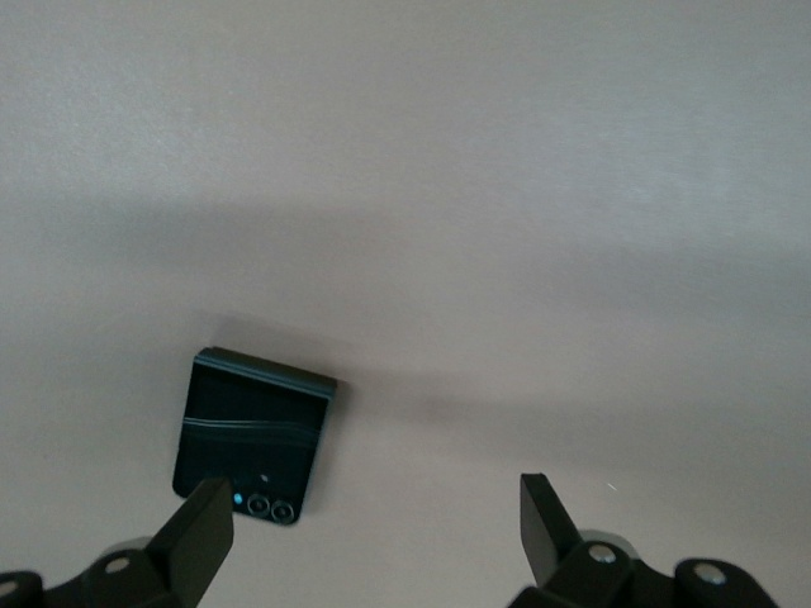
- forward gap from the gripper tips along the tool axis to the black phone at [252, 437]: 8.2 centimetres
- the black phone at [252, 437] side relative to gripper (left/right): left
